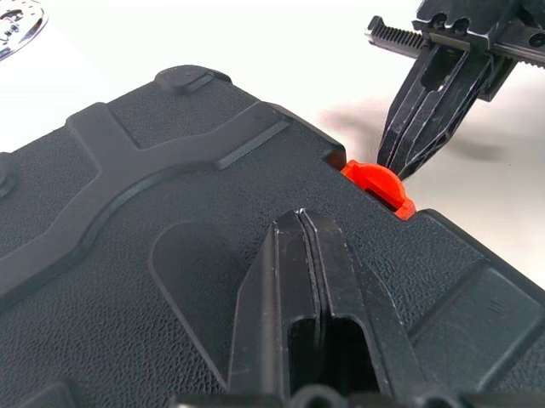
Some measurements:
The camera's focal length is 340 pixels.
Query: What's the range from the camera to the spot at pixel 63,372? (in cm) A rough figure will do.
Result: 9
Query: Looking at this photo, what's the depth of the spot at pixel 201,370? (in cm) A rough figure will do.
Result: 9
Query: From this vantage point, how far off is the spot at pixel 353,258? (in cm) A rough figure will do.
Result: 7
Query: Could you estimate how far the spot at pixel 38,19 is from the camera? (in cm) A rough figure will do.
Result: 34
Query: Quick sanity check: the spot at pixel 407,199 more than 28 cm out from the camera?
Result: No.
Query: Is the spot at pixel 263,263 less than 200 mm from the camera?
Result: Yes.
